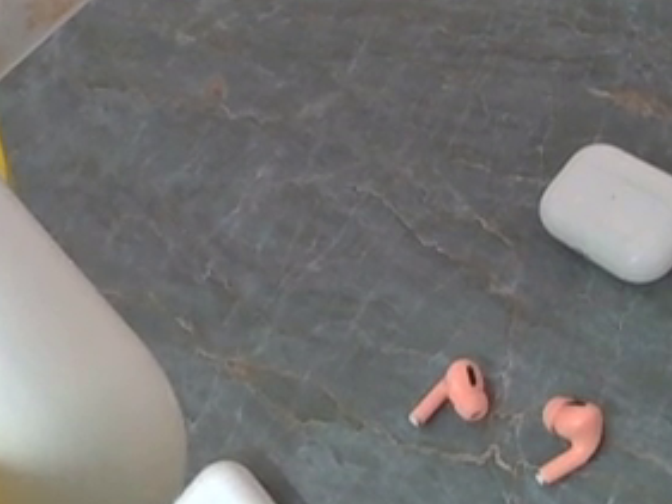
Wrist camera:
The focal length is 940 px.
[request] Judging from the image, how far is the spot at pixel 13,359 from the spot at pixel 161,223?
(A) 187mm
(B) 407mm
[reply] B
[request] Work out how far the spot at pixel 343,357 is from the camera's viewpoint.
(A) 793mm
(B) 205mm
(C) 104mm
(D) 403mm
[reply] D
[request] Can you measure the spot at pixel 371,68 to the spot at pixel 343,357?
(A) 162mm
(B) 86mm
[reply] A
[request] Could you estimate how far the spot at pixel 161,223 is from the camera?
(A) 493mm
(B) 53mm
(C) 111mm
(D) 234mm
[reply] A
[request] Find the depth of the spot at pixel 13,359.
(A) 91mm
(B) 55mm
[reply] A
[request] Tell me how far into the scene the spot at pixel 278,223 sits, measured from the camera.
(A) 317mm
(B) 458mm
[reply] B
